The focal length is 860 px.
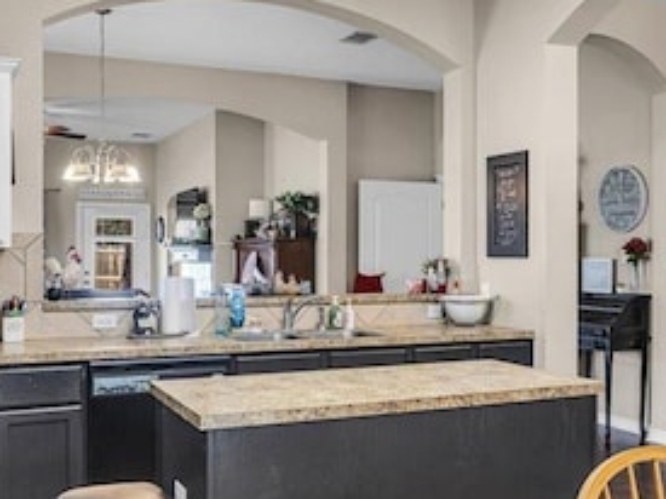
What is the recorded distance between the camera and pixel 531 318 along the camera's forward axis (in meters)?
4.74

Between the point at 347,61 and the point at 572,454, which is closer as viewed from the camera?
the point at 572,454

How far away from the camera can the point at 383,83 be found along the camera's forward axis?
27.7 feet

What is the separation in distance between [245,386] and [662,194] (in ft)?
13.8

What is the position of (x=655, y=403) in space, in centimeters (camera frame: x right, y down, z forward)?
(229, 109, 594)

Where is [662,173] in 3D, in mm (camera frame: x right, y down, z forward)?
(2302, -532, 5873)

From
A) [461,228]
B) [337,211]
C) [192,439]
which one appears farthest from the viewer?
[337,211]

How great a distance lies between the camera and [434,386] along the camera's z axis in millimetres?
2596

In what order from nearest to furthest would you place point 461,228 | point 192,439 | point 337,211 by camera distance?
point 192,439 < point 461,228 < point 337,211

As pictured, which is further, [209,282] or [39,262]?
[209,282]

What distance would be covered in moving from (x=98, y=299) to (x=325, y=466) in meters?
2.52

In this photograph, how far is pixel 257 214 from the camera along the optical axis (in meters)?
9.50

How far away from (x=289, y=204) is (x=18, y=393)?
16.3 feet

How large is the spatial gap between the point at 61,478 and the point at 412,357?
1.76 meters

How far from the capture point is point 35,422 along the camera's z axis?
370cm

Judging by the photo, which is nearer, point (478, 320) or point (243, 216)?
point (478, 320)

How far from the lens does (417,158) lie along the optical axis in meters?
8.78

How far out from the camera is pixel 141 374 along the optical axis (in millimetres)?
3915

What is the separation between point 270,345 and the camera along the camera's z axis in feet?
13.7

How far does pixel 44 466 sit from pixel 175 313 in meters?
1.01

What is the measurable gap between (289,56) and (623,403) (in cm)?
391

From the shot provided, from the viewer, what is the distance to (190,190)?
1034 cm

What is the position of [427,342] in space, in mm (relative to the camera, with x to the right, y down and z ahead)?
(496, 486, 4451)
